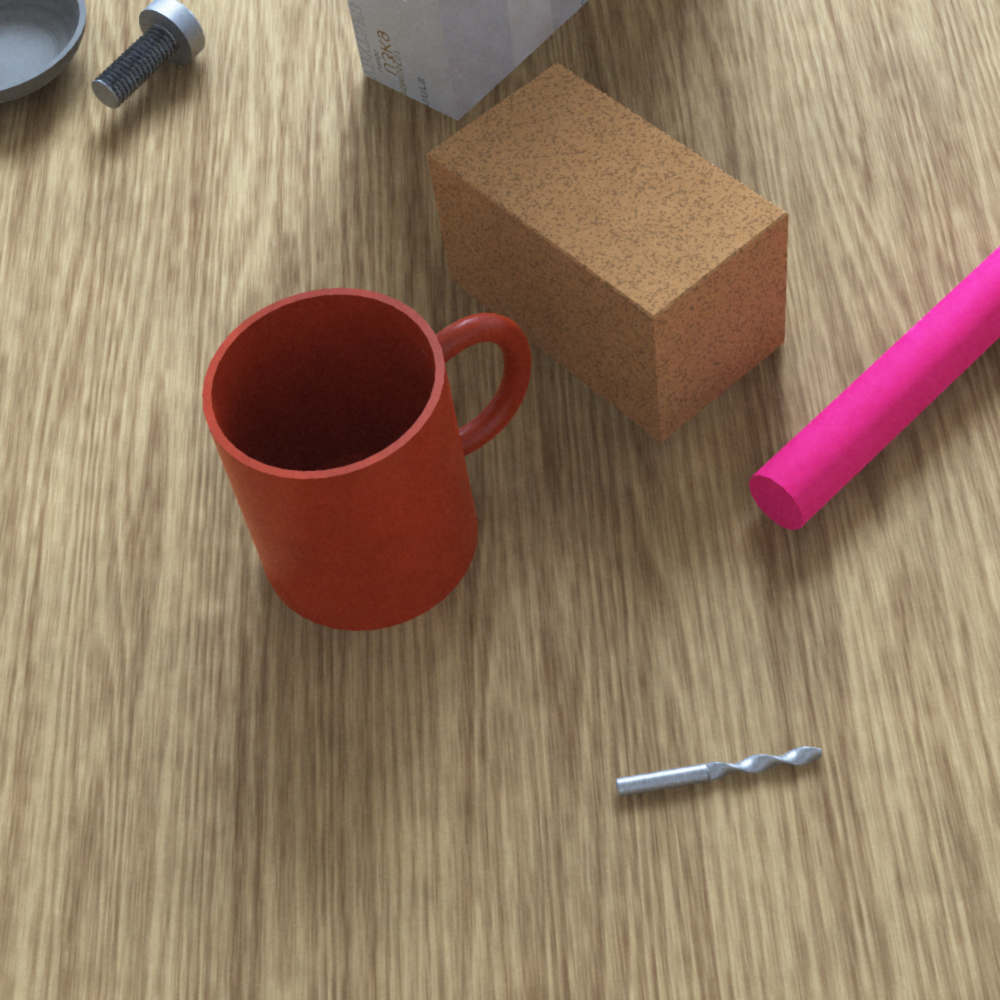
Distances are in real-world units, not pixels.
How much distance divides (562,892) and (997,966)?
0.442 ft

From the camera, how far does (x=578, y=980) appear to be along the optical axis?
1.820 ft

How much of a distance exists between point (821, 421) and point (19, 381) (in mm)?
321

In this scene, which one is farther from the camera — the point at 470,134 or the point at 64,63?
the point at 64,63

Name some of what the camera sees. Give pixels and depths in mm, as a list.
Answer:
- mug (342, 411): 659 mm
- bolt (151, 50): 804 mm

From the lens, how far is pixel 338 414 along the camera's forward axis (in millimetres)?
660

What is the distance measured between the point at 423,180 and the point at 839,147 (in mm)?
176

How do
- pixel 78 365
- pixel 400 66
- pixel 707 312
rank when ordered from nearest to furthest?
pixel 707 312 → pixel 78 365 → pixel 400 66

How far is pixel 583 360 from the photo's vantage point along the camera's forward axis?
0.68 meters

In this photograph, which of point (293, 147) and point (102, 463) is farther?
point (293, 147)

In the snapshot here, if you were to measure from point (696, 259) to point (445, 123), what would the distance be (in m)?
0.20

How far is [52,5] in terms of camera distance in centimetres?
84.6

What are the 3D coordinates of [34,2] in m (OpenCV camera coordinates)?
(-0.221, -0.236, 0.850)

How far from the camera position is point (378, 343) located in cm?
62.5

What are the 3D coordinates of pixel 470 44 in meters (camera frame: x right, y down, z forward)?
(-0.013, -0.194, 0.764)

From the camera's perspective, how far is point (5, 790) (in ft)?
2.02

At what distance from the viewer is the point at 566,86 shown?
685 mm

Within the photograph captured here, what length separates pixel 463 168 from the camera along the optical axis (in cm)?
66.6
